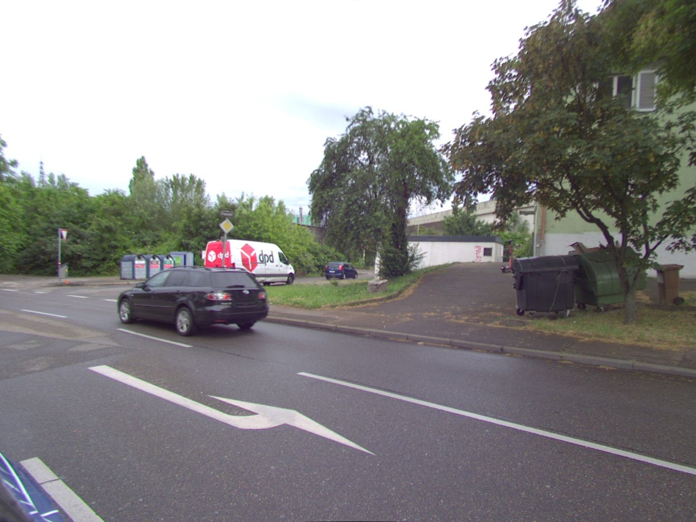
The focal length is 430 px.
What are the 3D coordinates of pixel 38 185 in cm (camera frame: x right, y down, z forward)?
(-3315, -790, 4728)

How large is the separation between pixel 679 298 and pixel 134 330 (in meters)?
12.6

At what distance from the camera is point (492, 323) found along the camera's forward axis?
9.95 meters

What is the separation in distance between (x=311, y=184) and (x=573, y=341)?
1259 centimetres

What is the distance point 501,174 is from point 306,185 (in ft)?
37.1

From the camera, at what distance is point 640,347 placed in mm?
7337

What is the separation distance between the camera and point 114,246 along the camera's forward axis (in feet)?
117

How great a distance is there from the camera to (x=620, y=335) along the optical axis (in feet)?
26.6

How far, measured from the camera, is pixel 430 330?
9.34 meters

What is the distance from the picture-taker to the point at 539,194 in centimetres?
1150

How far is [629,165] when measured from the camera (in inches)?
324

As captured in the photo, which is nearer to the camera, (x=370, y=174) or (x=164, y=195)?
(x=370, y=174)

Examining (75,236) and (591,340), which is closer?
(591,340)

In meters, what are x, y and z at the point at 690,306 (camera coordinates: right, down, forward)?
(7.61, 0.99, 9.44)

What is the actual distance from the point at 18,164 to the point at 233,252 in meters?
21.1

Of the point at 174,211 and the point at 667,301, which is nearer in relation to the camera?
the point at 667,301

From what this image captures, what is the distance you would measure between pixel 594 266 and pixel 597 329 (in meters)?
1.68

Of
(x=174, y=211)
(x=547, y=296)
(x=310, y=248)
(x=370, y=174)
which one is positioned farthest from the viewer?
(x=310, y=248)

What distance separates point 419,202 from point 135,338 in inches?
622

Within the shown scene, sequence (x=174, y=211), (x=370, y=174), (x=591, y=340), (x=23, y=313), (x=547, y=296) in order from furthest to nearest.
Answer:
(x=174, y=211)
(x=370, y=174)
(x=23, y=313)
(x=547, y=296)
(x=591, y=340)

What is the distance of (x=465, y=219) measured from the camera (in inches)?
1797

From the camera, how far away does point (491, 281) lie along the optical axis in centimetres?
1508

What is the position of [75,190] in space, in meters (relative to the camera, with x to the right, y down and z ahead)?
(-26.52, -6.65, 43.01)
